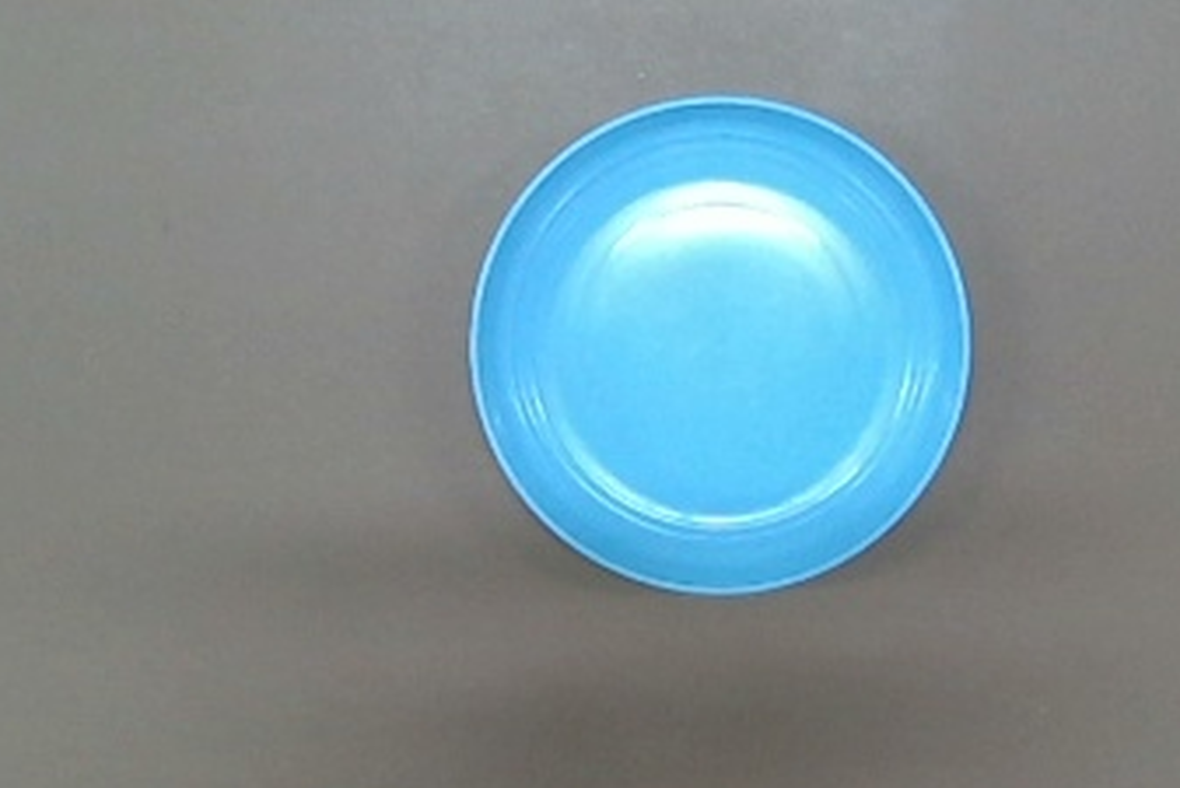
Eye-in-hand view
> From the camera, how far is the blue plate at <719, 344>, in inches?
Depth: 21.8 in.
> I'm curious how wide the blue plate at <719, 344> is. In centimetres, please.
About 19.6 cm.
